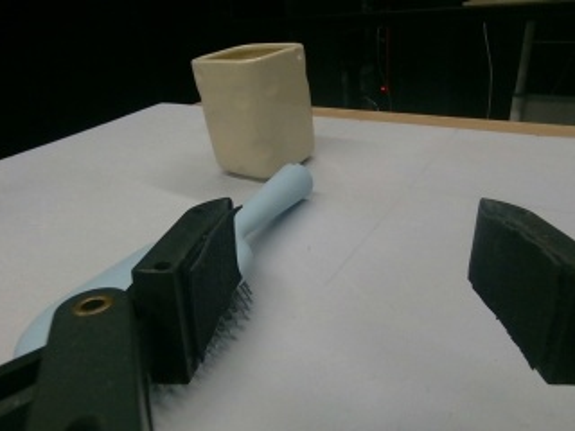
The 3D distance between pixel (x=390, y=175) and pixel (x=545, y=338) comes to 28.1 cm.
Looking at pixel (x=175, y=149) and pixel (x=457, y=194), what sits nearer the lens is pixel (x=457, y=194).
In this image, the depth of pixel (x=367, y=191) is roughly 32.2 cm.
Between pixel (x=2, y=209) and pixel (x=545, y=338), the more distant from the lens is pixel (x=2, y=209).
From where the picture was taken, pixel (x=390, y=175) is about 34.2 cm away.
The distance between the lens and pixel (x=293, y=76) is 34.0 cm.
